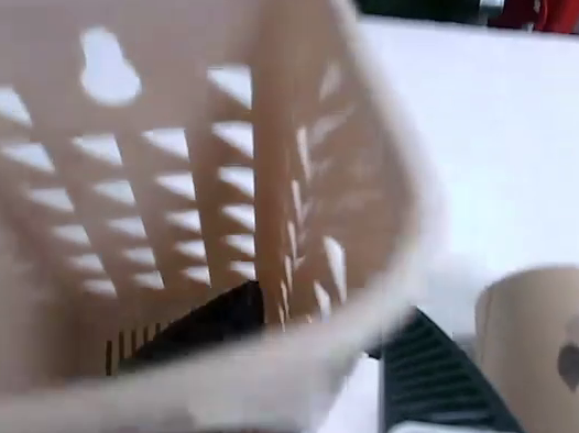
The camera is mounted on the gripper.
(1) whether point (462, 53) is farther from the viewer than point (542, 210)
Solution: Yes.
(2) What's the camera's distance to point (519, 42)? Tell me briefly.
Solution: The scene depth at point (519, 42) is 30.8 centimetres.
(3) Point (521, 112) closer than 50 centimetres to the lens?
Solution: Yes.
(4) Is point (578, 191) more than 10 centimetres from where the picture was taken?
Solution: Yes.
